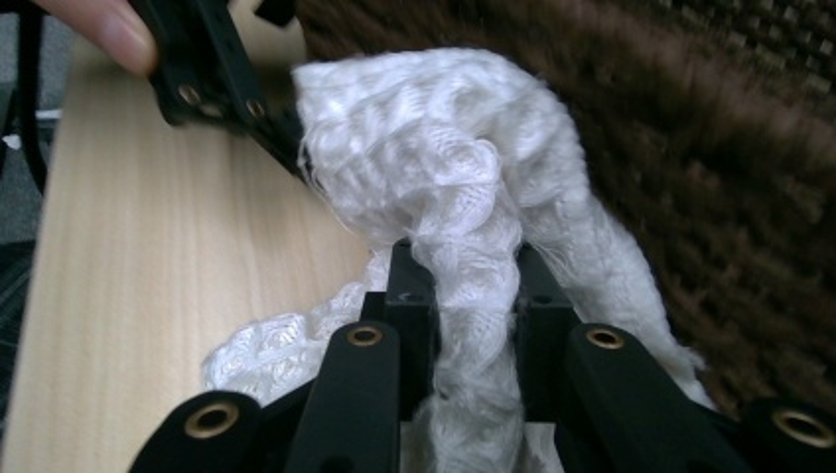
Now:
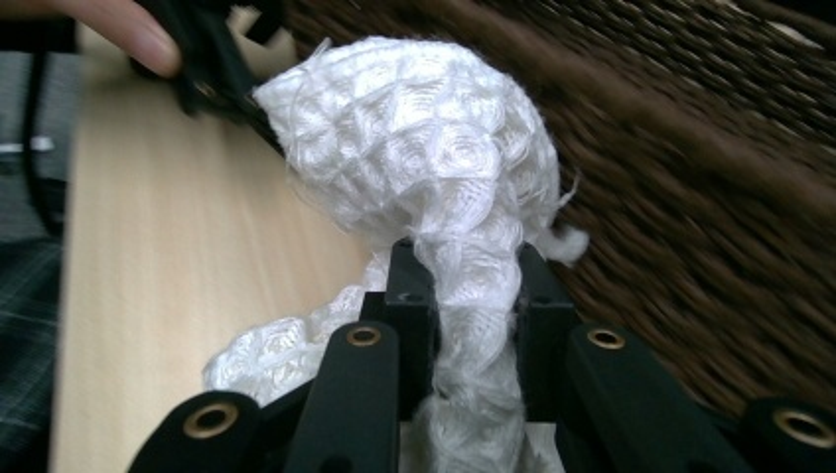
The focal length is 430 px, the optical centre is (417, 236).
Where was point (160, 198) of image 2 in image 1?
[146, 216]
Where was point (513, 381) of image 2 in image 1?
moved
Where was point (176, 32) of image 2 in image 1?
[152, 18]
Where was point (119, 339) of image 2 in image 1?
[77, 405]
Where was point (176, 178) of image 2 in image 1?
[166, 191]
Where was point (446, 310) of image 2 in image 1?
moved
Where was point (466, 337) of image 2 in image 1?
moved
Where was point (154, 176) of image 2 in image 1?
[142, 188]
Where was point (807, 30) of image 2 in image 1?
out of view
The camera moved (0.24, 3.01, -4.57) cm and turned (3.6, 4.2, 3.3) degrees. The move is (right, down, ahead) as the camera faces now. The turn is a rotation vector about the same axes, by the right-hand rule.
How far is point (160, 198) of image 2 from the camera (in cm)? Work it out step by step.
Match in image 1: (146, 216)
Lens distortion: small
Without the rotation = (146, 216) rotated by (-3.6, -4.2, -3.3) degrees = (100, 260)
Disparity in y = 260 − 198 = 62 px
Pixels from centre = 260 − 236 = 24 px
Depth = (focal length × move down − pixels from centre × move ahead) / disparity = (430 × 3.01 − 24 × (-4.57)) / 62 = (1294.3 − (-109.68)) / 62 = 1403.98 / 62 = 22.6 cm
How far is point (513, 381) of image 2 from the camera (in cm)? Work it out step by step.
Match in image 1: it moved, so can't triangulate
Estimated depth ≈ 7.7 cm
